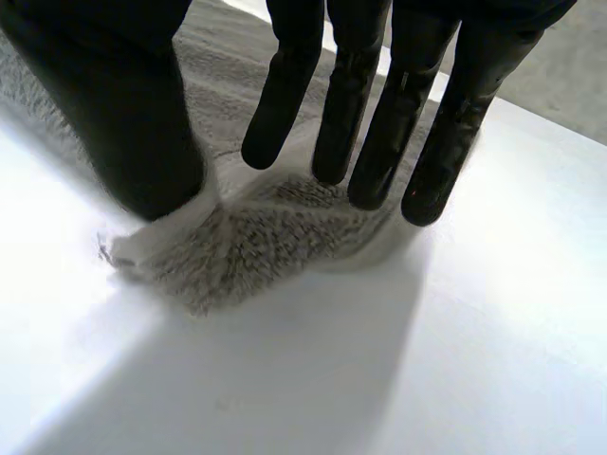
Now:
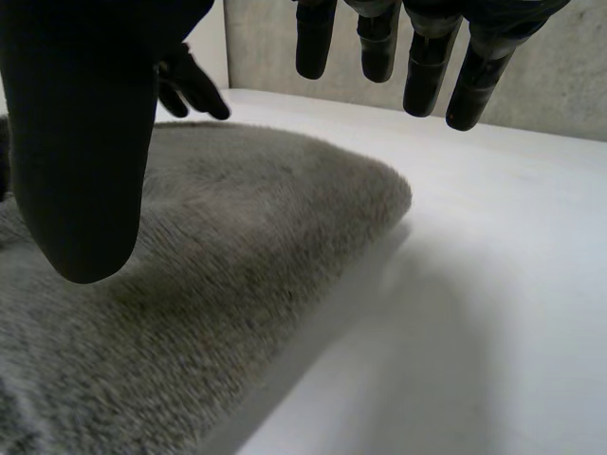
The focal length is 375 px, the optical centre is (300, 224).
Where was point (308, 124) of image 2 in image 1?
out of view
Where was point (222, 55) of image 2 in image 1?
out of view
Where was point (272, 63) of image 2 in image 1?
out of view
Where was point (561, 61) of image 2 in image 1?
out of view
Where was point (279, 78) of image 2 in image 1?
out of view
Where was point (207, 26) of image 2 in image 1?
out of view
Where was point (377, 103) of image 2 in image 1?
out of view
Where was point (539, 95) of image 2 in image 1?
out of view
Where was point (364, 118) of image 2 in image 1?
out of view
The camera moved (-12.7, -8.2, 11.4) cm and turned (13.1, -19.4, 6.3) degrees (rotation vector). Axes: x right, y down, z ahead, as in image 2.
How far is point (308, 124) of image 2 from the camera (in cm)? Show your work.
Match in image 1: out of view, so can't triangulate
Depth by eye: about 57.7 cm
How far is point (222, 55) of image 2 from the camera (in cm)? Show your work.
Match in image 1: out of view, so can't triangulate
Depth by eye: about 85.5 cm
